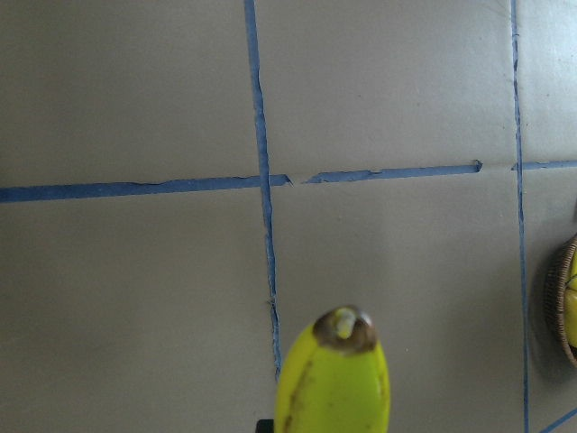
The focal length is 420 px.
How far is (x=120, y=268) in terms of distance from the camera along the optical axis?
12.34 inches

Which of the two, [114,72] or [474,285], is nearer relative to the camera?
[114,72]

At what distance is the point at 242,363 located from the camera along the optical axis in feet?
1.202

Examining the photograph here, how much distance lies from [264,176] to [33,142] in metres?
0.177

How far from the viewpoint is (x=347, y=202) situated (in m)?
0.422

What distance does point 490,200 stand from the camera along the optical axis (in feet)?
1.780

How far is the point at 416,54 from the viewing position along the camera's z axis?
467 millimetres

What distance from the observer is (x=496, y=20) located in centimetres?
54.1

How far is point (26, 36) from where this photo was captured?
27.9cm

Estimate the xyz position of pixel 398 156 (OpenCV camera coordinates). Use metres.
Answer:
(0.120, -0.068, 0.457)

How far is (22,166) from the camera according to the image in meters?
0.280

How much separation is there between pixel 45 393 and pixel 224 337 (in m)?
0.134

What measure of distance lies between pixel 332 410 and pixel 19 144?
272 mm

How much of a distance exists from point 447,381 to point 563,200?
0.341 m

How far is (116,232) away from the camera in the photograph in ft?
1.022

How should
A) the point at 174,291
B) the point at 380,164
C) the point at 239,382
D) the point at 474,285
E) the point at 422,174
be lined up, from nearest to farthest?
the point at 174,291 < the point at 239,382 < the point at 380,164 < the point at 422,174 < the point at 474,285

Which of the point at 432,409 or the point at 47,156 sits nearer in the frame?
the point at 47,156

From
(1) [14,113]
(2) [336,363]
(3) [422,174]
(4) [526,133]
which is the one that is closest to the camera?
(2) [336,363]

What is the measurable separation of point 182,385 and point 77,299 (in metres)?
0.108

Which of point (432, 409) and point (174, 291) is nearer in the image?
point (174, 291)

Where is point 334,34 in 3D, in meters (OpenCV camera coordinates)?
(0.045, -0.180, 0.410)

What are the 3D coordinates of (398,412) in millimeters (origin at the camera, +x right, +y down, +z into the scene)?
(121, 215, 465)

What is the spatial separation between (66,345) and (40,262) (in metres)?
0.062
